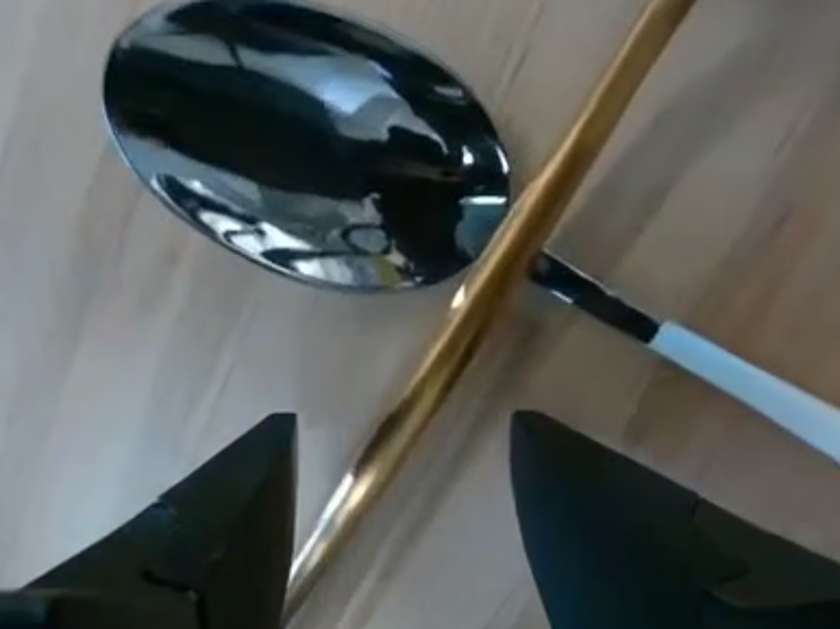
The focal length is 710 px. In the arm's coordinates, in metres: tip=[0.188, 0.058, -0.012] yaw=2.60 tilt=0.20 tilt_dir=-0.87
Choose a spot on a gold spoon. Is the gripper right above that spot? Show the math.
Gold spoon: at (484, 318)
Going straight down, the gripper lands at: (412, 444)
Gap right in the image ≈ 0.010 m
Gap up in the image ≈ 0.020 m
Image right, in the arm's axes = (cos(yaw), sin(yaw)) = (cos(2.60), sin(2.60)) = (-0.857, 0.516)
Image up, in the arm's axes = (-sin(yaw), cos(yaw)) = (-0.516, -0.857)
Move = gap right × image right + gap up × image up = 0.010 × (-0.857, 0.516) + 0.020 × (-0.516, -0.857) = (-0.019, -0.012) m
Goal = tip + move = (0.188, 0.058) + (-0.019, -0.012) = (0.169, 0.046) m
Distance to move = √((-0.019)² + (-0.012)²) = 0.022 m
Lined up (within 0.02 m)? 0.022 ≥ 0.02, so no
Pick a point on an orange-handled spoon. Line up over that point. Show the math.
Orange-handled spoon: at (297, 144)
Going straight down, the gripper lands at: (412, 444)
Gap right in the image ≈ -0.013 m
Gap up in the image ≈ 0.046 m
Image right, in the arm's axes = (cos(yaw), sin(yaw)) = (cos(2.60), sin(2.60)) = (-0.857, 0.516)
Image up, in the arm's axes = (-sin(yaw), cos(yaw)) = (-0.516, -0.857)
Move = gap right × image right + gap up × image up = -0.013 × (-0.857, 0.516) + 0.046 × (-0.516, -0.857) = (-0.013, -0.046) m
Goal = tip + move = (0.188, 0.058) + (-0.013, -0.046) = (0.175, 0.012) m
Distance to move = √((-0.013)² + (-0.046)²) = 0.048 m
Lined up already (within 0.02 m)? 0.048 ≥ 0.02, so no
